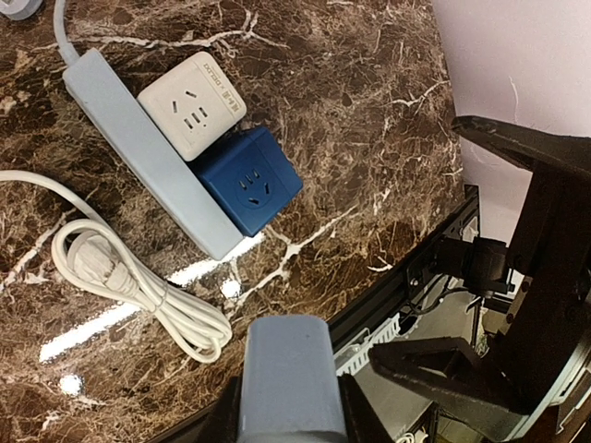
- Estimate the distance from the camera to pixel [453, 415].
A: 8 inches B: 29 inches C: 4 inches D: 15 inches
- C: 4 inches
- Quick check: how far is pixel [332, 14] from pixel [379, 246]?
A: 46 inches B: 12 inches C: 6 inches D: 23 inches
- B: 12 inches
- Which one is more in the foreground, pixel [460, 341] or pixel [304, 209]?
A: pixel [460, 341] B: pixel [304, 209]
- A: pixel [460, 341]
